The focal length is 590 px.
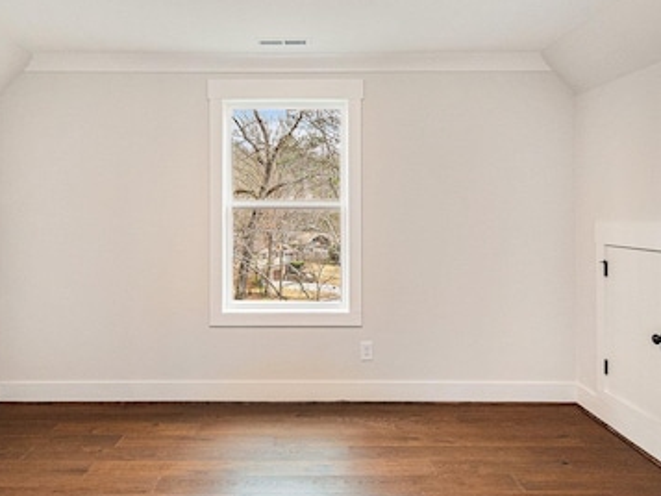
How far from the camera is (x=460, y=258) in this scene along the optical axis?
4.00 m

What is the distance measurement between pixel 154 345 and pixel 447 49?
8.93 ft

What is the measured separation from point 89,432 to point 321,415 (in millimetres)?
1383

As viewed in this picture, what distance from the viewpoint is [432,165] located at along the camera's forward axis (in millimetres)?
3957

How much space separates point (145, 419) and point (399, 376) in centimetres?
166

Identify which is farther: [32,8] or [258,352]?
[258,352]

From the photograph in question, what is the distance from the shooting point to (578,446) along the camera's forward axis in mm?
3388

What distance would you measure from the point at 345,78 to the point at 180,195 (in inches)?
53.2

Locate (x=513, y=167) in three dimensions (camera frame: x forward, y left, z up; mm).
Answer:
(3991, -1198, 541)

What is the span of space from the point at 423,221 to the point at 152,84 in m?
2.02

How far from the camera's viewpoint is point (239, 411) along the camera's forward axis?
3760 millimetres

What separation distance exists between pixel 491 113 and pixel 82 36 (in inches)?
104

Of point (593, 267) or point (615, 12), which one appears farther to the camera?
point (593, 267)

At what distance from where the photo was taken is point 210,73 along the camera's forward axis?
150 inches

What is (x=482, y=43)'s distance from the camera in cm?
367

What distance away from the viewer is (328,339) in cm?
399

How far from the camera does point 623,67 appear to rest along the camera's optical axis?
11.1ft

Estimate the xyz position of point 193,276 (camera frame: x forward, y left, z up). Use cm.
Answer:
(388, 92, -19)

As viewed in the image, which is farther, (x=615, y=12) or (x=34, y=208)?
(x=34, y=208)

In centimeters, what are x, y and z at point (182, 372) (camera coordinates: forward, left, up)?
(392, 100, -83)

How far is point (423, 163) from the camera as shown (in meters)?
3.95
